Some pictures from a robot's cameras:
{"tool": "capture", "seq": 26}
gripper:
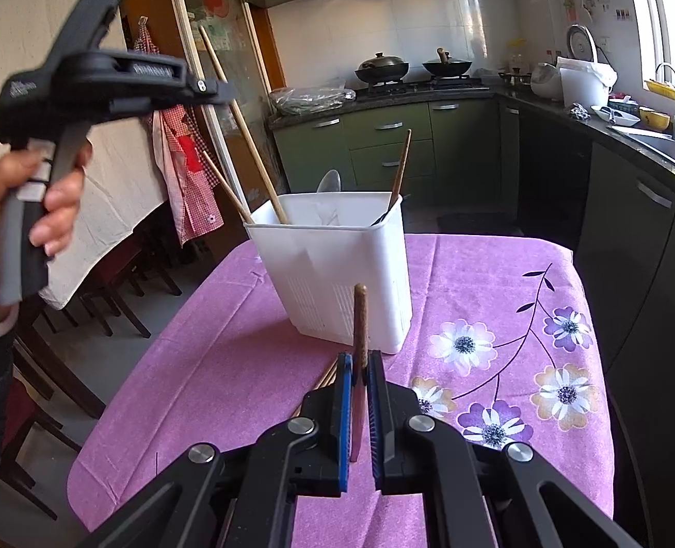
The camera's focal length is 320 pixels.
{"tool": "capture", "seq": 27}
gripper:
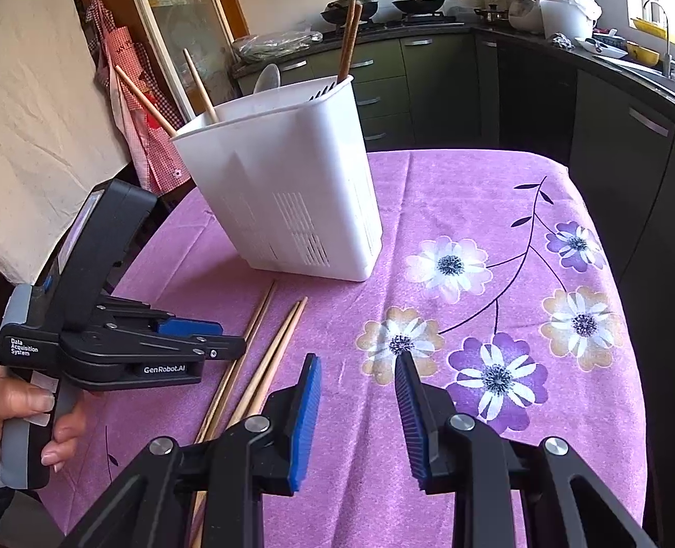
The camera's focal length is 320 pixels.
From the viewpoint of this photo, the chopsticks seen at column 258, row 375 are 23.1 cm away.
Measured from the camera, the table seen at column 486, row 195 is 31.0 cm away.
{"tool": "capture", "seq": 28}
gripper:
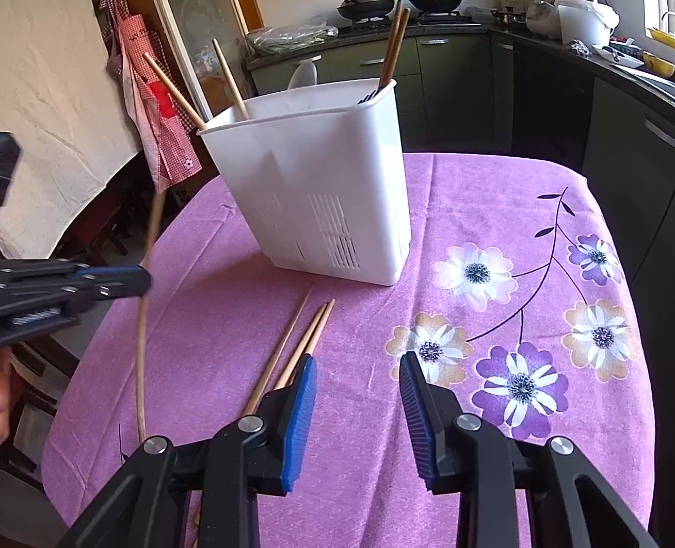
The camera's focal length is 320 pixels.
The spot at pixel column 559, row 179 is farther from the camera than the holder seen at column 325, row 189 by 10.9 cm.
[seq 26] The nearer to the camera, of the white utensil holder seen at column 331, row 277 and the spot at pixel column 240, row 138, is the white utensil holder seen at column 331, row 277.
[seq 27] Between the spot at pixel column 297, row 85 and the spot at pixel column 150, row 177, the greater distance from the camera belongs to the spot at pixel column 150, row 177.
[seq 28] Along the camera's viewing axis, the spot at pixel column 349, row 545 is 14.1 cm out.
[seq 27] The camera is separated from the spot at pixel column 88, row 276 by 12.2 cm.
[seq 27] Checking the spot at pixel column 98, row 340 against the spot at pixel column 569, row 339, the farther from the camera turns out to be the spot at pixel column 569, row 339.
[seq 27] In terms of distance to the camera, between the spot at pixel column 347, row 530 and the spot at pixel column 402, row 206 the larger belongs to the spot at pixel column 402, row 206.
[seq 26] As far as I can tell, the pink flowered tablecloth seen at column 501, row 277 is 37.7 cm from the camera.
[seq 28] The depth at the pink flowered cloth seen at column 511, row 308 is 22.4 cm.
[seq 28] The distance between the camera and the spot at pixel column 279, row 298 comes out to 29.2 cm.
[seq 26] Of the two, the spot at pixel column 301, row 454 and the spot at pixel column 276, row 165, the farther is the spot at pixel column 276, row 165.
